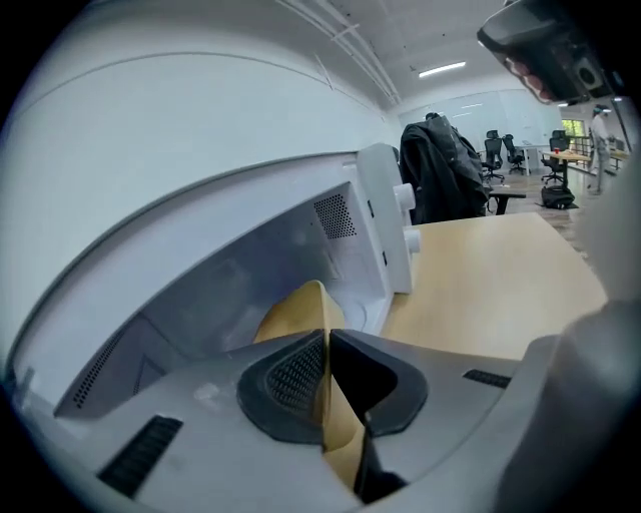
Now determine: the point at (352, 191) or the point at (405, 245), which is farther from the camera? The point at (405, 245).
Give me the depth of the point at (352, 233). 7.5 inches.
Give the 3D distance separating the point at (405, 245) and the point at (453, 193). 23.3 inches.
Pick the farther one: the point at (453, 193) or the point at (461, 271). The point at (453, 193).
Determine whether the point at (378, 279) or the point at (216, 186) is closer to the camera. The point at (216, 186).
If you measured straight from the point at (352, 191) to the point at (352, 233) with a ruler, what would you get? 2.1 inches.
